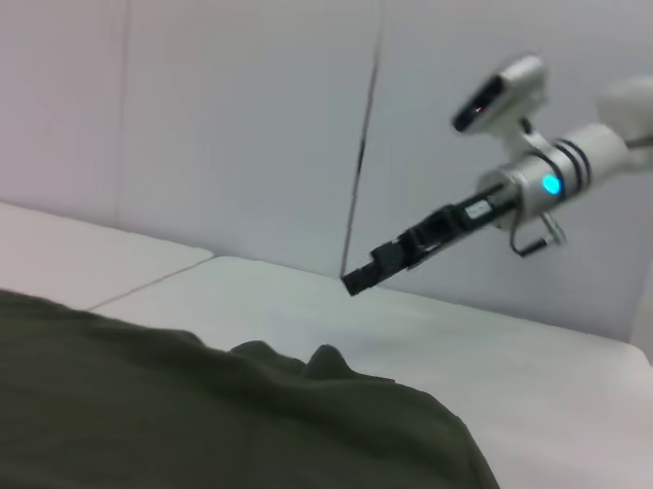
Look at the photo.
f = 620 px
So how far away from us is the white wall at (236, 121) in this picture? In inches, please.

about 33.4 in

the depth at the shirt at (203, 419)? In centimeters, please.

about 44.5 cm

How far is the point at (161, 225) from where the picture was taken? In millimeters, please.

about 919 mm

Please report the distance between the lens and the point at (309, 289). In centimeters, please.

about 79.2 cm

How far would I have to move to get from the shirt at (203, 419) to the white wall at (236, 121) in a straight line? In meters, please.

about 0.502 m

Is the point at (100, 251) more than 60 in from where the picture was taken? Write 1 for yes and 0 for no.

0

